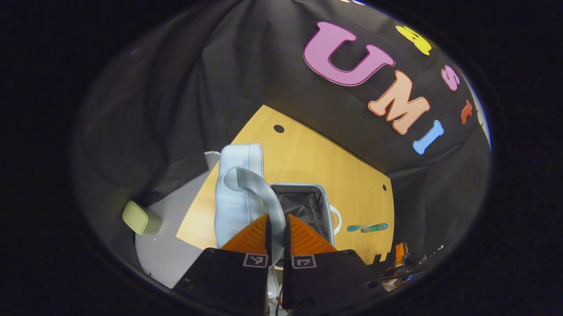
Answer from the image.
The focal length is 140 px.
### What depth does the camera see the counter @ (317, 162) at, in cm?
approx. 62.1 centimeters

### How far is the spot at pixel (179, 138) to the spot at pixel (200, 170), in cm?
approx. 35.4 centimeters

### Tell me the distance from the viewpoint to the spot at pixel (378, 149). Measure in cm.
approx. 68.5 centimeters

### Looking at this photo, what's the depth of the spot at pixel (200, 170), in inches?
approx. 36.1 inches

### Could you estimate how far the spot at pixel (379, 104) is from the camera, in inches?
approx. 18.6 inches

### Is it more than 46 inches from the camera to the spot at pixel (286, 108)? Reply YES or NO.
NO

